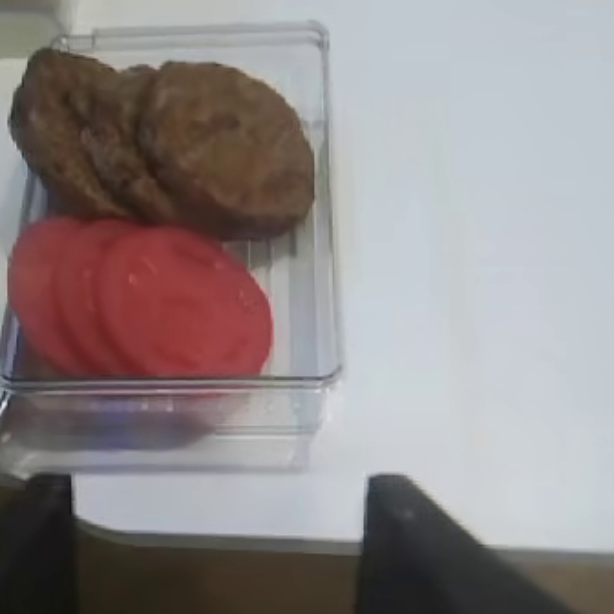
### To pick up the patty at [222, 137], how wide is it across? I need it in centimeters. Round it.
9

